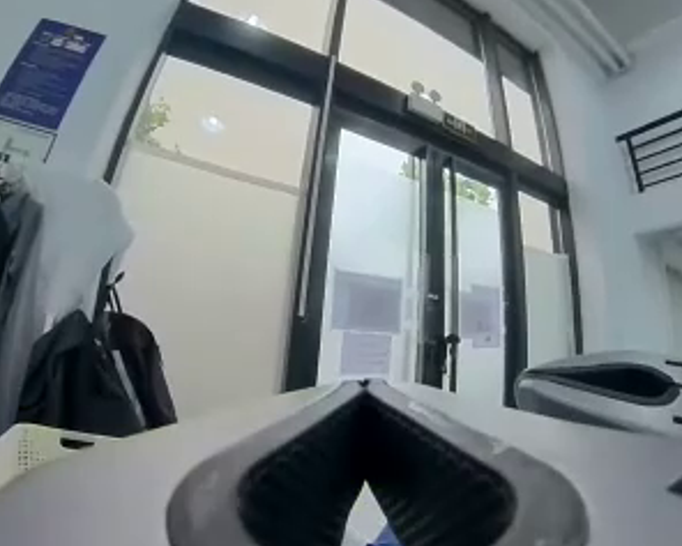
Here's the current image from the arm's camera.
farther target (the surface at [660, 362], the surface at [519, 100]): the surface at [519, 100]
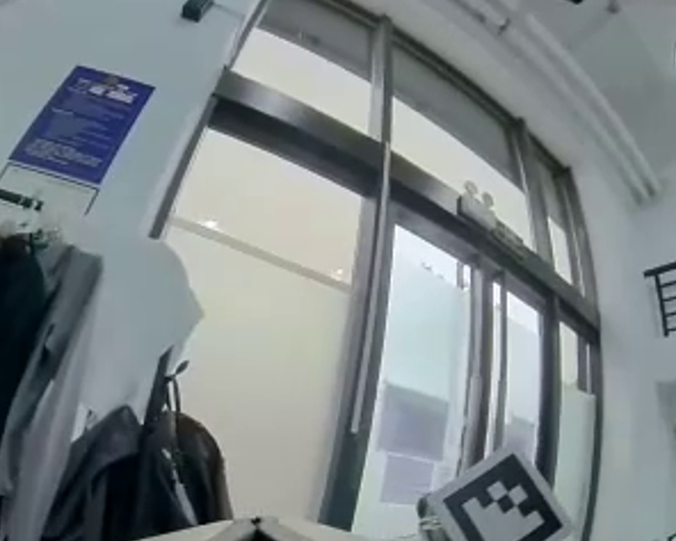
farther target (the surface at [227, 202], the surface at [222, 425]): the surface at [227, 202]
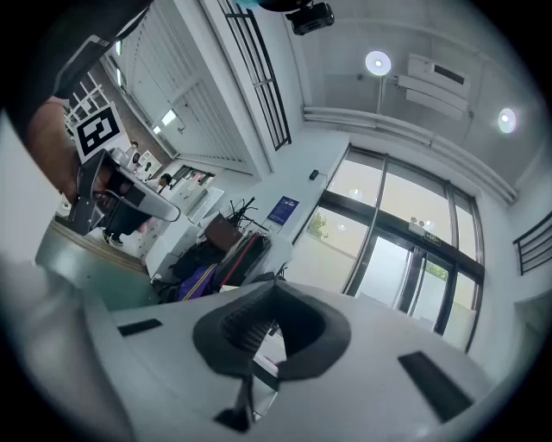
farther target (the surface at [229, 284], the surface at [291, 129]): the surface at [291, 129]
